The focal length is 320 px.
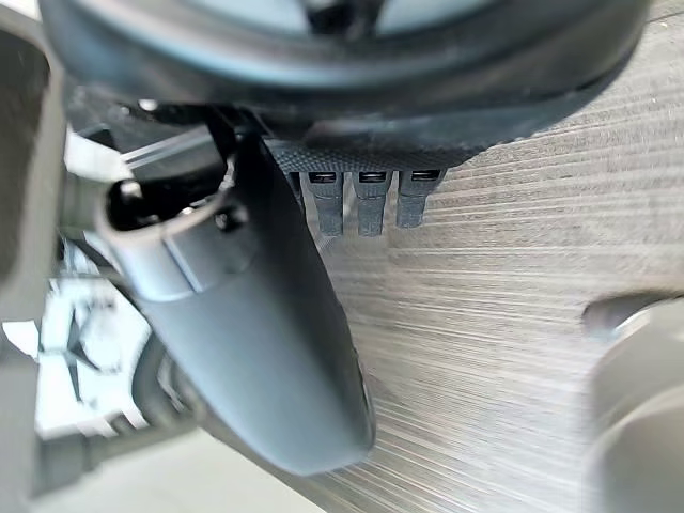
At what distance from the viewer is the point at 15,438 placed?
0.27m

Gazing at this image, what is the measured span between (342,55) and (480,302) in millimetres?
637

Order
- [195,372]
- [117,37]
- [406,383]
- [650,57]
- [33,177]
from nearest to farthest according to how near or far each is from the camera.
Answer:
[117,37], [195,372], [33,177], [650,57], [406,383]

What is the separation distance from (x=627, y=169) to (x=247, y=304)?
64.6 cm

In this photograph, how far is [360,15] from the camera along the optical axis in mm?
39

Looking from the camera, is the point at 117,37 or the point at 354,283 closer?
the point at 117,37

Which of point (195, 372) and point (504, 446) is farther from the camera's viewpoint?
point (504, 446)

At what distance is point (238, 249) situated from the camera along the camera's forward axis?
5.3 cm

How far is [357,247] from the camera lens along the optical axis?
0.79 metres

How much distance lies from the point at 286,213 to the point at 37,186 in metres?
0.33

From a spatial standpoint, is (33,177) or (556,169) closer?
(33,177)

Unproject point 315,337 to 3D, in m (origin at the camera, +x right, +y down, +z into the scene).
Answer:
(-0.006, 0.016, 0.067)

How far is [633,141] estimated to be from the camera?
48.8 cm

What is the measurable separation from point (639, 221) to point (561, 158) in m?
0.15

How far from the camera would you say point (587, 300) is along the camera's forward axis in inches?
20.42

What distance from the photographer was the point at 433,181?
4.77 inches

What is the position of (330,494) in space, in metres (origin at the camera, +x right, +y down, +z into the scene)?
(-0.037, 0.579, 0.793)

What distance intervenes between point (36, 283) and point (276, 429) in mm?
323

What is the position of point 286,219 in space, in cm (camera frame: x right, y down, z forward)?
(-1.1, -0.8, 6.1)

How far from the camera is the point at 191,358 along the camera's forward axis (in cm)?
6.1

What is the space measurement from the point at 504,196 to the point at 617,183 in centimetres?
16.1

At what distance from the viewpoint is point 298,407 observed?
0.07 metres

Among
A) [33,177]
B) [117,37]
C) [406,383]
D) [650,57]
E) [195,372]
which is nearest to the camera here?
[117,37]
